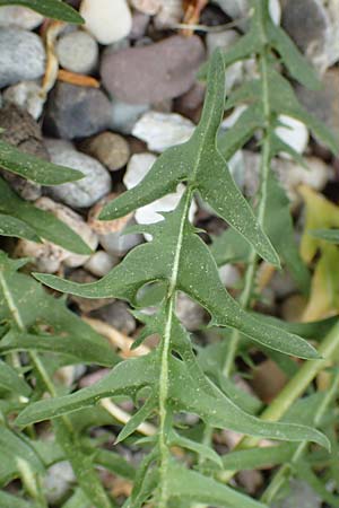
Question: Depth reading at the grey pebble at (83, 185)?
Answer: 0.399 m or so.

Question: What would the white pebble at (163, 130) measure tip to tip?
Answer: I'd guess 0.021 m.

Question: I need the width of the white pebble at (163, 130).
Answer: About 0.013 m across.

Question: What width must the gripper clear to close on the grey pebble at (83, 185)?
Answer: 0.019 m

